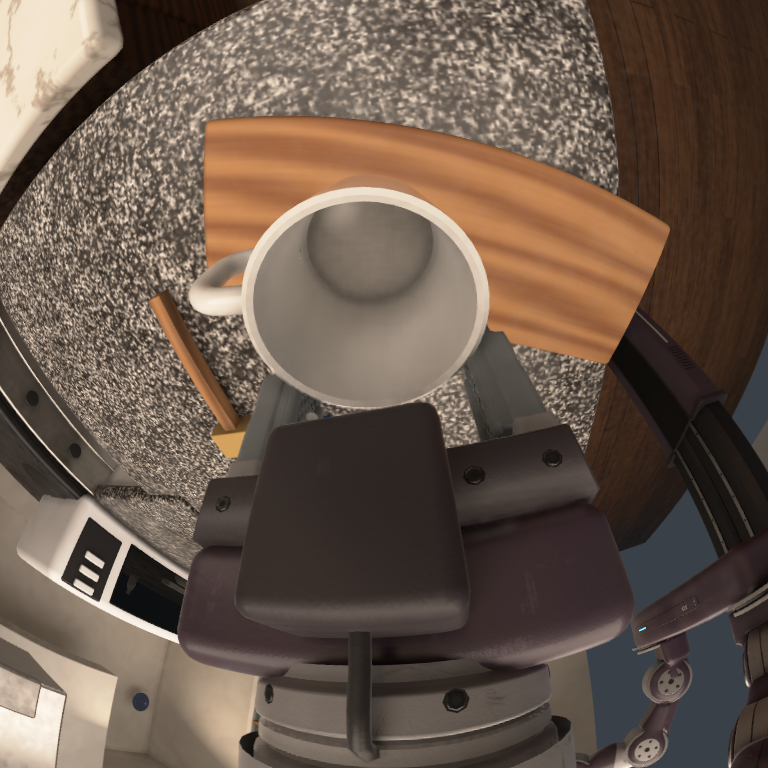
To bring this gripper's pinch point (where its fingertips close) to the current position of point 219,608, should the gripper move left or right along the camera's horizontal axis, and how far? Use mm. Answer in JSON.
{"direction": "left", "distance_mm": 34}

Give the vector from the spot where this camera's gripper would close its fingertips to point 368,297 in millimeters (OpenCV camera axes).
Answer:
(-9, -30, 32)

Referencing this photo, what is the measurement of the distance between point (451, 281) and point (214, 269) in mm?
103

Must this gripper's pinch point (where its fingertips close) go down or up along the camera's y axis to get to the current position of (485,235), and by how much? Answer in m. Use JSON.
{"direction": "up", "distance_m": 0.148}

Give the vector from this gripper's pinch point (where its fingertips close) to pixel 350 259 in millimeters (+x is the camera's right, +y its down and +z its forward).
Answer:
(-19, -48, 17)

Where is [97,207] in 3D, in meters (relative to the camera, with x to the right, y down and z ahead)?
(-0.423, -0.260, 0.316)

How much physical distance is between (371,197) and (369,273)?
0.10 metres

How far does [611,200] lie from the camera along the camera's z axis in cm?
29.3

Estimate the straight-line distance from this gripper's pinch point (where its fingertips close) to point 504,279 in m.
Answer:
0.28

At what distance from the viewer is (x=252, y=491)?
7.6cm

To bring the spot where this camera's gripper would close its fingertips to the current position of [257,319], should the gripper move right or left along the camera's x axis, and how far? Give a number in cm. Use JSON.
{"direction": "left", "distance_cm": 4.2}

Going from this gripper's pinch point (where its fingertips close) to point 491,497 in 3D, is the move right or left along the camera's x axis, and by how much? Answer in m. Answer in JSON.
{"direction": "right", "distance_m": 0.021}

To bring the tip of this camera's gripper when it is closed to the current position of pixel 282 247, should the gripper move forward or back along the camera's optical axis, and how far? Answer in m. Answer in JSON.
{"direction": "back", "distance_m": 0.041}

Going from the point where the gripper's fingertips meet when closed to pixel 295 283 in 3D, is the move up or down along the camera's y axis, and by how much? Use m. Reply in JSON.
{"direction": "up", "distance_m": 0.026}

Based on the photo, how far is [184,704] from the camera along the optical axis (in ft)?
6.87

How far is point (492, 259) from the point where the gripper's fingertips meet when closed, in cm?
27.0

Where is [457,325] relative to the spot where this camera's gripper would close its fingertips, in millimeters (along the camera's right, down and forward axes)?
(27, -2, -35)

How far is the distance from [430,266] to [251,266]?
0.351 ft

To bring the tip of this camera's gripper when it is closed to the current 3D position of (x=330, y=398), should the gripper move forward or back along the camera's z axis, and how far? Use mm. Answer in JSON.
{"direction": "back", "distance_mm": 32}

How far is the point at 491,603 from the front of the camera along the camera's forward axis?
4.6 centimetres
